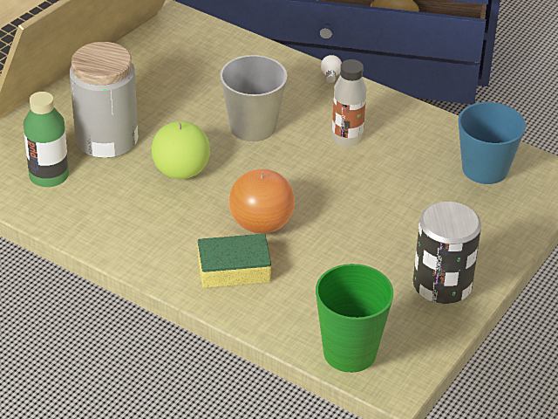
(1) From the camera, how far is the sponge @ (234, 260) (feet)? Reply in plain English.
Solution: The camera sees the sponge @ (234, 260) at a depth of 6.3 feet.
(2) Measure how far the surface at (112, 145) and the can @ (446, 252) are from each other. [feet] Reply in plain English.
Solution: The segment joining the surface at (112, 145) and the can @ (446, 252) has a length of 1.6 feet.
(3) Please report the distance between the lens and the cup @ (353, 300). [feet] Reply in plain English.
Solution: The depth of the cup @ (353, 300) is 6.1 feet.
